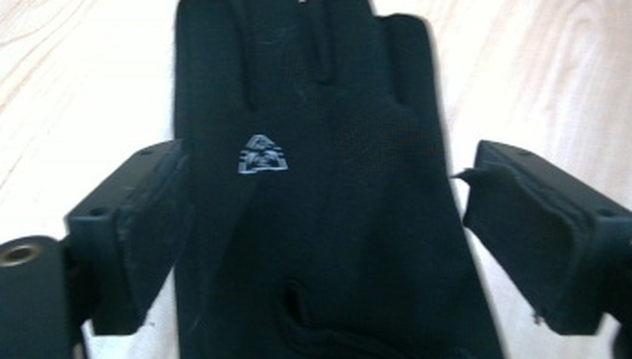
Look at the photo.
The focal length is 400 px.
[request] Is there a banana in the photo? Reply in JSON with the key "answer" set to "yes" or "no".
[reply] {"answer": "no"}
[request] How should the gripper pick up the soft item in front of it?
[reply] Close the fingers gently on a fold of the fabric and lift slowly so it doesn't slip or snag.
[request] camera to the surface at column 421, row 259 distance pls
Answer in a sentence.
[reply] The surface at column 421, row 259 has a depth from the camera of 139 millimeters.
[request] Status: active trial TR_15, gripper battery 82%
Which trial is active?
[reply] TR_15
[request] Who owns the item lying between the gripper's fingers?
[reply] The photo can't tell me who owns it.
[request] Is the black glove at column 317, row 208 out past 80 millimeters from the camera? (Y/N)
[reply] Y.
